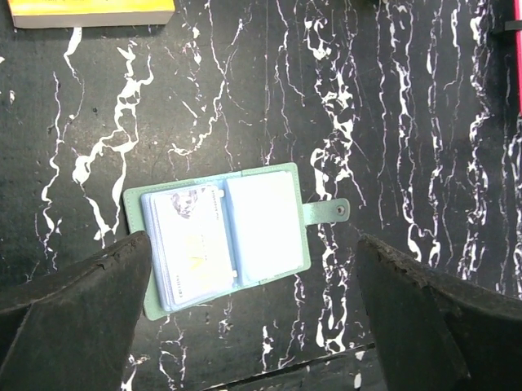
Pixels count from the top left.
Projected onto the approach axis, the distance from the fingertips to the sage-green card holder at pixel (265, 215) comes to 10.9cm.
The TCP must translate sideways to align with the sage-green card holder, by 0.9cm right.
